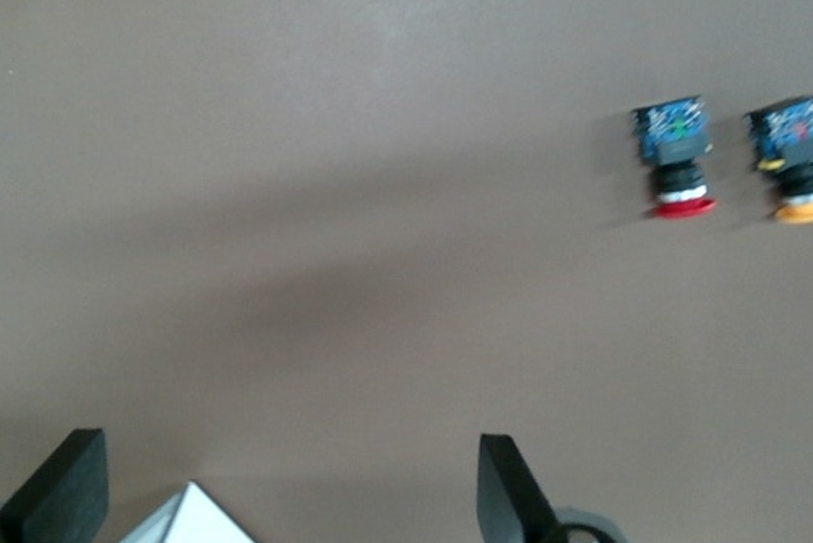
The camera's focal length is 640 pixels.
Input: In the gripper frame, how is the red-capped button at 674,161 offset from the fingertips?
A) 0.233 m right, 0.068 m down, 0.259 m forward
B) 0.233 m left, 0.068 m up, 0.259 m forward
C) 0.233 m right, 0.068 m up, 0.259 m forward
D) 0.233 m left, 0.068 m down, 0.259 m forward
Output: C
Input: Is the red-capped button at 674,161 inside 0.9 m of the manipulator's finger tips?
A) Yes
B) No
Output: A
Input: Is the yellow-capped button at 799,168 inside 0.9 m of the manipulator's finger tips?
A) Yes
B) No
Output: A
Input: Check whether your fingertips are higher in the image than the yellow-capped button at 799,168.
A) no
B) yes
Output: A
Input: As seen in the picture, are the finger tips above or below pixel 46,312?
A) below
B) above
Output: A
